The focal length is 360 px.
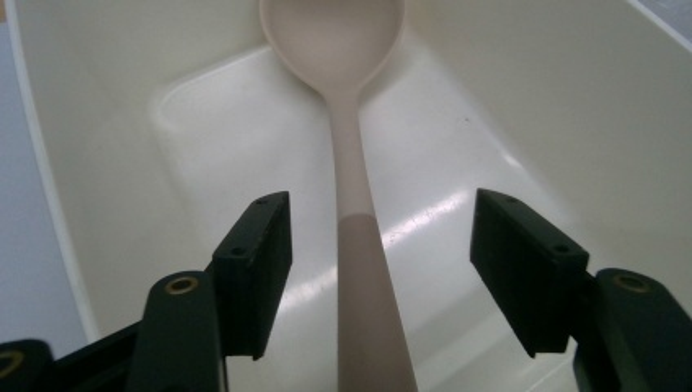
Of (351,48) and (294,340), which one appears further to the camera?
(351,48)

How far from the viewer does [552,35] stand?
6.38 inches

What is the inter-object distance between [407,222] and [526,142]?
8.3 cm

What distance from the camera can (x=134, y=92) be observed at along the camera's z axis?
203 mm

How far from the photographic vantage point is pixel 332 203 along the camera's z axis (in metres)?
0.199

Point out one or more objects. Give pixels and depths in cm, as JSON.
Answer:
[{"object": "pinkish-beige spoon", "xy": [354, 164], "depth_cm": 14.3}, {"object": "tub", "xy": [572, 105], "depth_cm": 16.8}]

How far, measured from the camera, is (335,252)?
0.616 ft

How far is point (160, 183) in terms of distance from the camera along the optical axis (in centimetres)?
18.2

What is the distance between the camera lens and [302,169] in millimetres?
206

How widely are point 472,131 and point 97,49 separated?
207mm

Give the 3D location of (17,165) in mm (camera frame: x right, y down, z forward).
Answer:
(-193, -18, 206)

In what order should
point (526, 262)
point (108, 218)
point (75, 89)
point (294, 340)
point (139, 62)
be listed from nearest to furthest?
point (526, 262) → point (108, 218) → point (75, 89) → point (294, 340) → point (139, 62)

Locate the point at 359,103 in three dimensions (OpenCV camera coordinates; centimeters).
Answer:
(0.9, -5.9, 22.4)

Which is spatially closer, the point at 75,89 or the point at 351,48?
the point at 75,89

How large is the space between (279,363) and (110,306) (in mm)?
95

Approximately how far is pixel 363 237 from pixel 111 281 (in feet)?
0.236

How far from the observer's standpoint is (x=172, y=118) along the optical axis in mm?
218

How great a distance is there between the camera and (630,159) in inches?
6.07
